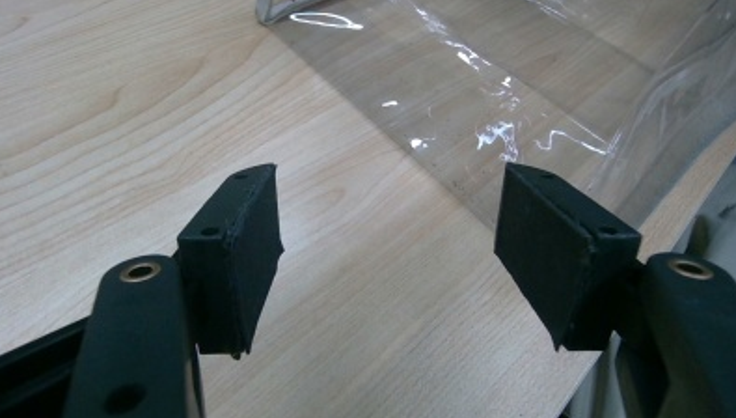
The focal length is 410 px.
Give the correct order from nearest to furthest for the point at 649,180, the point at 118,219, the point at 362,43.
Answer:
1. the point at 118,219
2. the point at 649,180
3. the point at 362,43

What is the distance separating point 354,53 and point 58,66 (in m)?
0.172

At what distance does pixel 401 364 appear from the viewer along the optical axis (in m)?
0.153

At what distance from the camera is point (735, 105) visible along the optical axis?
0.267 meters

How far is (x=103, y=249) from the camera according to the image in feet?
0.548

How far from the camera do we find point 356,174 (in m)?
0.203

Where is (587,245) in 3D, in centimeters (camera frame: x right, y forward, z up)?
(4.0, 7.4, -0.7)

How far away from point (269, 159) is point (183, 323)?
14.9cm

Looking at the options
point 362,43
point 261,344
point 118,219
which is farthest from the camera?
point 362,43

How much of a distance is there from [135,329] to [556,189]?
0.088m

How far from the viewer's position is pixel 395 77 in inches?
9.81

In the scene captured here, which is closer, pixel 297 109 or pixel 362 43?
pixel 297 109

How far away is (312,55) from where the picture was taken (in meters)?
0.255

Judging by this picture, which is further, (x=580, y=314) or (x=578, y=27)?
(x=578, y=27)

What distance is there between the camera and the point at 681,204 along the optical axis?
21.3 centimetres

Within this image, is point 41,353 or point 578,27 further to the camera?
point 578,27

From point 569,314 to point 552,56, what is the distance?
252 millimetres

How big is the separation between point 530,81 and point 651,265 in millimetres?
217

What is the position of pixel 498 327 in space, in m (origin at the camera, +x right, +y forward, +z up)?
(0.053, 0.165, -0.048)

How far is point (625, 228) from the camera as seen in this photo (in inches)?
2.98

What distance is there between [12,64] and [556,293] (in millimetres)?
294

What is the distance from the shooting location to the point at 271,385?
14.4 cm

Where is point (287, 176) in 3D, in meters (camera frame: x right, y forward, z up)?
(-0.039, 0.198, 0.016)
